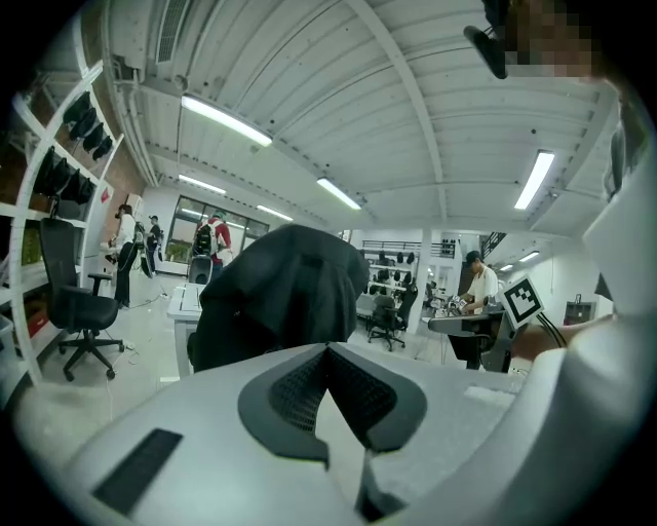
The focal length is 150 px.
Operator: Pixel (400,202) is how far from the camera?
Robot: 326 centimeters
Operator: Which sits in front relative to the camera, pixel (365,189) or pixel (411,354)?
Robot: pixel (411,354)
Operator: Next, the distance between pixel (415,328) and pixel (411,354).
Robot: 151 centimeters
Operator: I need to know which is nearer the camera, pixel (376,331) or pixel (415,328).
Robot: pixel (376,331)
